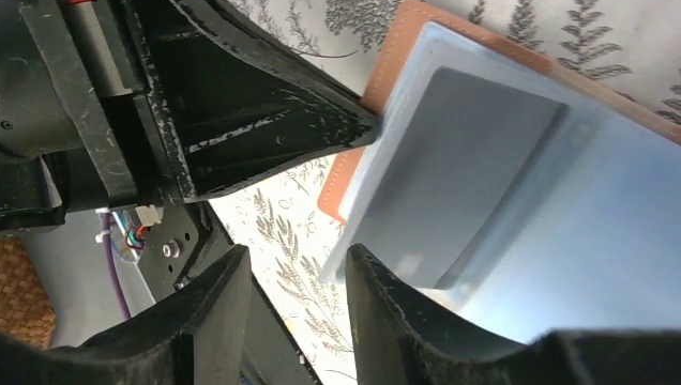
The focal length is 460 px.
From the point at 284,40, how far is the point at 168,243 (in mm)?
181

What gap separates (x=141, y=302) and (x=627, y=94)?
1.243 feet

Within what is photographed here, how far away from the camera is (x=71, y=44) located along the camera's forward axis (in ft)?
0.399

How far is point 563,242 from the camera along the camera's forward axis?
15.8cm

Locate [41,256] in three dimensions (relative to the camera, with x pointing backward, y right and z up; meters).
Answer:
(-0.559, -0.385, -0.082)

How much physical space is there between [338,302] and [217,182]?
4.17 inches

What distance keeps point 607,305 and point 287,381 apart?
193mm

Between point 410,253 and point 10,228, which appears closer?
point 410,253

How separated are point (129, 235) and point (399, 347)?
14.57 inches

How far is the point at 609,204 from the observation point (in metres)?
0.148

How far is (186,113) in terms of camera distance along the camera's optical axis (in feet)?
0.523

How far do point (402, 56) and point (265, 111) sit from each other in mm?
62

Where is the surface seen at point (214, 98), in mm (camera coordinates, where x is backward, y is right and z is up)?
(-161, -45, 33)

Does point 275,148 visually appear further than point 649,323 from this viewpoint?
Yes

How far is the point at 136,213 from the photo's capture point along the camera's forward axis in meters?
0.371

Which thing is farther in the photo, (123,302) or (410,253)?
(123,302)

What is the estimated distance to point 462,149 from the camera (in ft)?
0.518

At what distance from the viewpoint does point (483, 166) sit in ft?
0.529

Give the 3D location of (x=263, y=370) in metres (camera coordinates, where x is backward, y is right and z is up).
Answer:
(-0.296, -0.050, -0.116)

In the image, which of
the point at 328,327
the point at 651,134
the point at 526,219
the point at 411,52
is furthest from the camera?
the point at 328,327

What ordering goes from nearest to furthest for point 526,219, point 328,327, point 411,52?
point 526,219 < point 411,52 < point 328,327

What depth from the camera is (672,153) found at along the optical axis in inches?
5.42

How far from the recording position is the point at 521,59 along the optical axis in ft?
0.558
